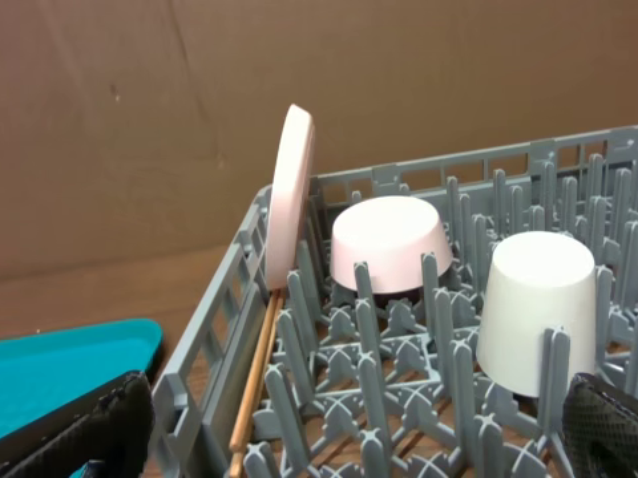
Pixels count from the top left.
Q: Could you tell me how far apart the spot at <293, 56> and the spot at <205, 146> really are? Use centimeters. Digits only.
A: 16.6
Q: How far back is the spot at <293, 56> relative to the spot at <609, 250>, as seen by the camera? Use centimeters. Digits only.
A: 14.2
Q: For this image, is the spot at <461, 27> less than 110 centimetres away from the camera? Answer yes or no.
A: Yes
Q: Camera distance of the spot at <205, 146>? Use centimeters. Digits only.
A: 58.9
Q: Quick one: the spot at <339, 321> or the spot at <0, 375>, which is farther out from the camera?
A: spot at <0, 375>
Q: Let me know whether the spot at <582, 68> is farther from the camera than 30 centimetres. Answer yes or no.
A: Yes
